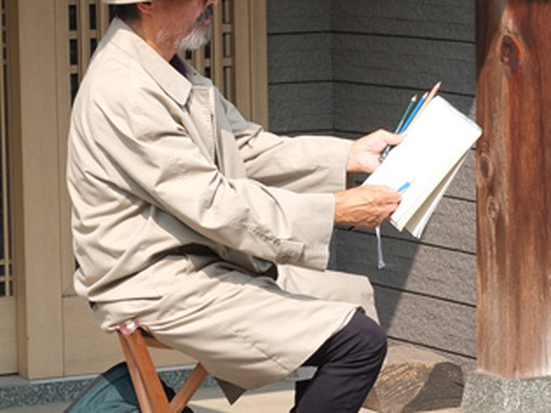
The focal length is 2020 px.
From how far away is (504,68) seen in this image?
6.95 meters

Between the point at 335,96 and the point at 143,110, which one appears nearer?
the point at 143,110

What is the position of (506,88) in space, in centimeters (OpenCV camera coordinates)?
(79, -41, 694)

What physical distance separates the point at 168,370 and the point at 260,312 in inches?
95.6

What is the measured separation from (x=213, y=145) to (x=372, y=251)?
240 centimetres

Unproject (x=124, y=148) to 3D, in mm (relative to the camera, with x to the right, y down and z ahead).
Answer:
(-392, -150, 5256)

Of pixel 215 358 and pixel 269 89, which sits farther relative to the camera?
pixel 269 89

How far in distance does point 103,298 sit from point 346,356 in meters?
0.66

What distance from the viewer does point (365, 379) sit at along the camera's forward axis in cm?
532

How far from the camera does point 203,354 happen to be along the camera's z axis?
5352mm

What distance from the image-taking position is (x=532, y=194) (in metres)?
6.99

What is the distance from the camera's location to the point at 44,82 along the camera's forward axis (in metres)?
7.29

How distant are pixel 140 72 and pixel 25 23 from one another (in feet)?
6.62

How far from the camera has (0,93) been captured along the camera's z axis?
24.2 ft

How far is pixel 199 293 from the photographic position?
5.31 metres

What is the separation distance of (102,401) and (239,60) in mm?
2509

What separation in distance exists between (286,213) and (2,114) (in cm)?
237

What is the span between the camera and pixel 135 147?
5.23m

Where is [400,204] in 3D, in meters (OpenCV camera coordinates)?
(0.33, 0.00, 5.28)

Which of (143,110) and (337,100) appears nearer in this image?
(143,110)

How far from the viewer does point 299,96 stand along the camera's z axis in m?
7.86
